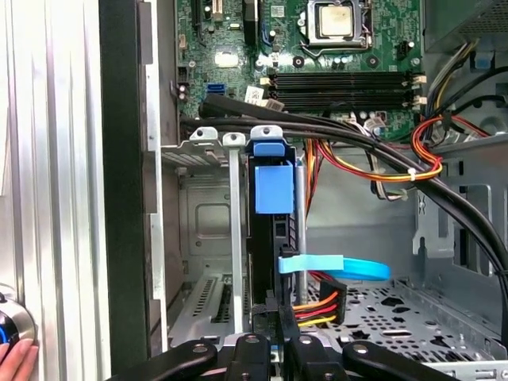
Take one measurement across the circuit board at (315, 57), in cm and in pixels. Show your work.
Physical size ≈ 24.1 cm
Endpoints: (178, 57), (419, 57)
Size in pixels = 419 − 178 = 241 px
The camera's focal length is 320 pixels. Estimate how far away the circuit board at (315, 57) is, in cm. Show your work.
Depth = focal length × physical size ÷ size in pixels = 320 × 24.1 ÷ 241 = 32.0 cm
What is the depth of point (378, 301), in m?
0.29
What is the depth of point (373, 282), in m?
0.33
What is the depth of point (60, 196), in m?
0.32
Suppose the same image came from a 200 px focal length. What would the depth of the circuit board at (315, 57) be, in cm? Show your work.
Depth = focal length × physical size ÷ size in pixels = 200 × 24.1 ÷ 241 = 20.0 cm
